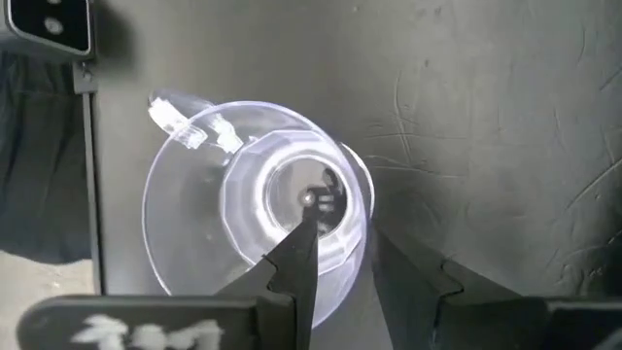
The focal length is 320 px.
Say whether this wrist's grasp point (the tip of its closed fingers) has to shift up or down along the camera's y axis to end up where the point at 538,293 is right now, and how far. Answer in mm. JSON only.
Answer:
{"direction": "down", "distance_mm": 34}

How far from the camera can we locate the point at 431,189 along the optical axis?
15.3 centimetres

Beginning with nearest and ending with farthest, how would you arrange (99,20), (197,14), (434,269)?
(434,269) → (197,14) → (99,20)

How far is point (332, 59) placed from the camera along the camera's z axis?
0.165 meters

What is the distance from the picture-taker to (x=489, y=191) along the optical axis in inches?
5.74

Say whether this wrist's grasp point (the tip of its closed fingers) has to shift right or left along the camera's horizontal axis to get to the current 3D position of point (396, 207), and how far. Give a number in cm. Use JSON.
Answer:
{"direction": "right", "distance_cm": 3.1}

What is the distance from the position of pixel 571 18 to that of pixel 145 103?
0.750 feet

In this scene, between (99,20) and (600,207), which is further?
(99,20)

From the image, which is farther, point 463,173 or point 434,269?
point 463,173

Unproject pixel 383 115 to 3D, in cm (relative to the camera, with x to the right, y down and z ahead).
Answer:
(3.6, -3.1, 15.9)

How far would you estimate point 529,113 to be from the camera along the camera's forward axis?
14.0 cm

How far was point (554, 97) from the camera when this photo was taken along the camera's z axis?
138 millimetres

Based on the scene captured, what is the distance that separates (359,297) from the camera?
164 millimetres

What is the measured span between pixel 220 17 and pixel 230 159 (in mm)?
91

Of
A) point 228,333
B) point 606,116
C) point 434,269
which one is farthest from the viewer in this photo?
point 606,116

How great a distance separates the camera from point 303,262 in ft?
0.235

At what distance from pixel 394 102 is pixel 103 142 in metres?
0.189

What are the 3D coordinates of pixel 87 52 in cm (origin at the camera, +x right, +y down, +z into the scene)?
(-14.5, -8.0, 20.3)

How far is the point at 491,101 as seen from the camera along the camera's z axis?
14.5cm

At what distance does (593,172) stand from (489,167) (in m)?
0.040

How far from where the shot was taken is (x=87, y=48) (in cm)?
20.3

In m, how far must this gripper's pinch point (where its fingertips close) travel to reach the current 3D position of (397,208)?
0.058

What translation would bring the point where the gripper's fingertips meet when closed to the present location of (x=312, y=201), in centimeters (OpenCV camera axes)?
(-1.0, -0.5, 5.6)

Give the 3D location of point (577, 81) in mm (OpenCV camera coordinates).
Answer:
(114, -41, 135)

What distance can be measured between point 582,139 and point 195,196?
0.568 ft

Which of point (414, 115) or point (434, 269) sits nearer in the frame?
point (434, 269)

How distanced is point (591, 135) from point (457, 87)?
0.058m
